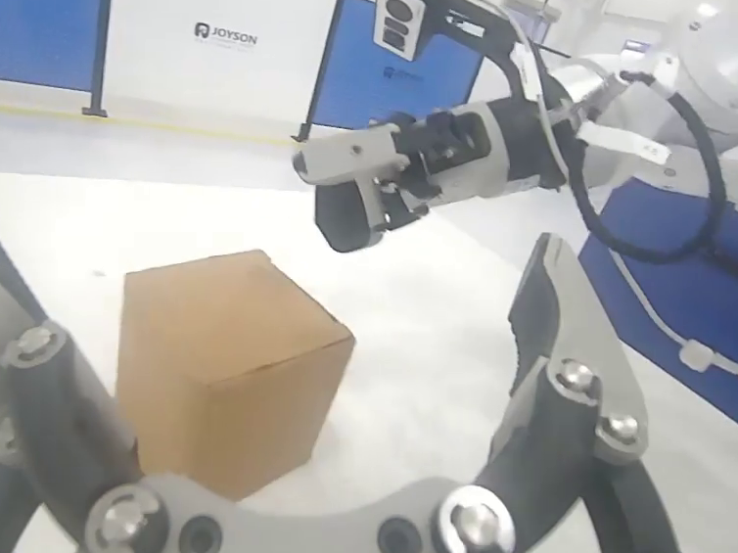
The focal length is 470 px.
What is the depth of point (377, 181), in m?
0.314
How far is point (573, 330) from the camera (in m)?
0.096
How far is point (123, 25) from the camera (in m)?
2.816
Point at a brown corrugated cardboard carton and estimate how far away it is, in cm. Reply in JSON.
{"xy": [232, 365], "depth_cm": 18.2}
